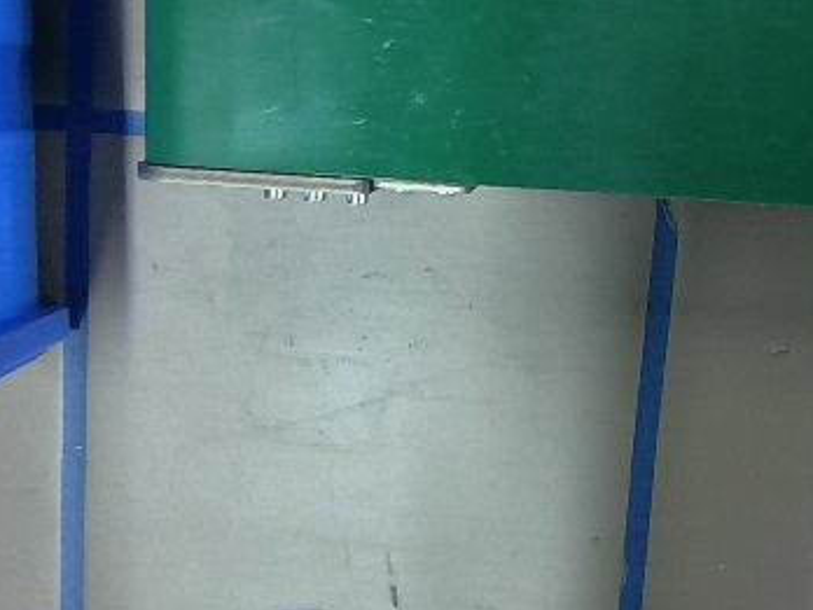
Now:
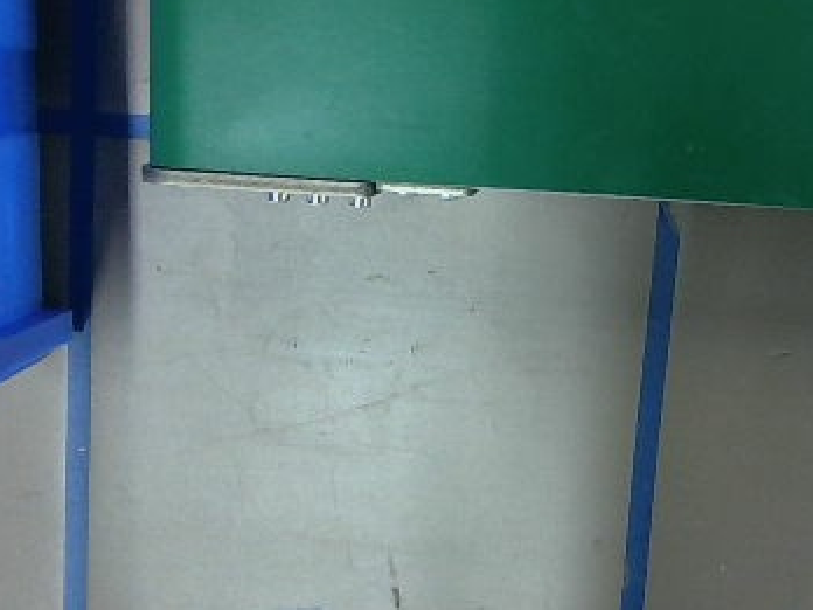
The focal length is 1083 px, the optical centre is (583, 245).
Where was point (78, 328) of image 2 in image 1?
[74, 325]
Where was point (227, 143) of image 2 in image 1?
[224, 140]
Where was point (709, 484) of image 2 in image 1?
[707, 482]
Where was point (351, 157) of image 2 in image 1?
[348, 154]
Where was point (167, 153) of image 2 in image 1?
[163, 150]
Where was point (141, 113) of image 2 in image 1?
[137, 110]
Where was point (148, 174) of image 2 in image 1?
[144, 171]
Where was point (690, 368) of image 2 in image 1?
[688, 365]
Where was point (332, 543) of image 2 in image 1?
[330, 541]
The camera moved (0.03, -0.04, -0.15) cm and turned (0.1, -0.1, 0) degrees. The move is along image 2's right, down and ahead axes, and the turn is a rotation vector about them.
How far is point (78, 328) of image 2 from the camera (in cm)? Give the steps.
Match in image 1: (74, 325)
Lens distortion: small
Corrected for the turn = (74, 325) rotated by (-0.1, 0.1, 0) degrees = (76, 327)
Parallax in x = 76 - 78 = -2 px, too small to triangulate
Depth ≈ 44.9 cm
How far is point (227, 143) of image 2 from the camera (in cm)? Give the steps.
Match in image 1: (224, 140)
Lens distortion: small
Corrected for the turn = (224, 140) rotated by (-0.1, 0.1, 0) degrees = (226, 142)
Parallax in x = 226 - 227 = -1 px, too small to triangulate
Depth ≈ 37.0 cm
